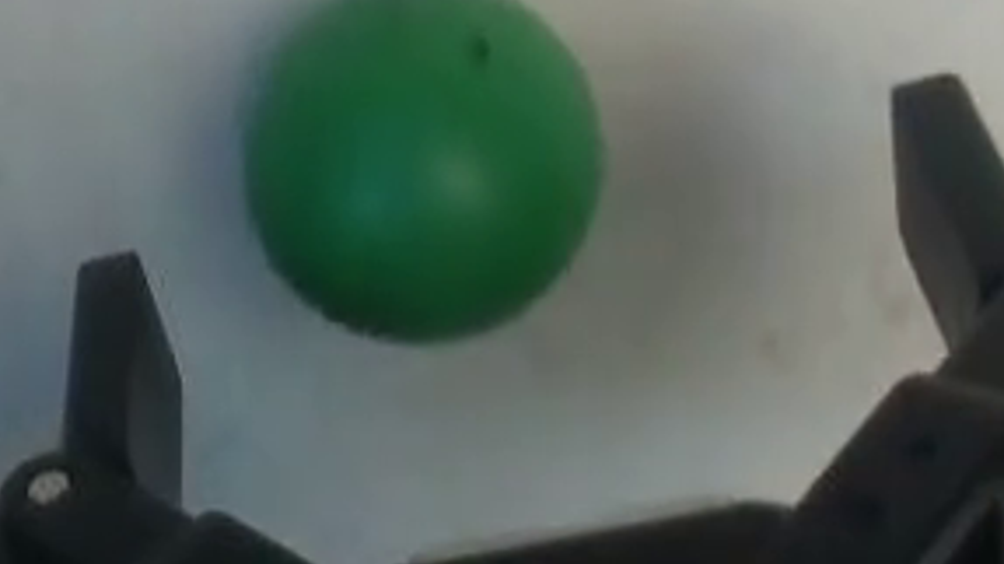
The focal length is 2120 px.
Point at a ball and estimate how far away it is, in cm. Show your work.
Position in the image: (425, 152)
Opposite edges: (243, 155), (603, 155)
Size in pixels = 603 - 243 = 360 px
Actual size: about 4.3 cm
Depth = focal length * actual size / size in pixels = 2120 * 4.3 / 360 = 25.3 cm
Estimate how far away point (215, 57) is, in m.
0.274
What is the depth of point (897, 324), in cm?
30.0
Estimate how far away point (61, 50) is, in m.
0.274
